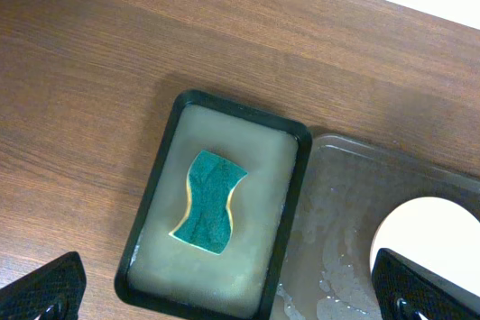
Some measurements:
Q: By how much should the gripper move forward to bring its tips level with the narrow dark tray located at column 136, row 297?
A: About 0.173 m
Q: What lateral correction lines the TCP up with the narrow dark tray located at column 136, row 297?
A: 0.113 m to the left
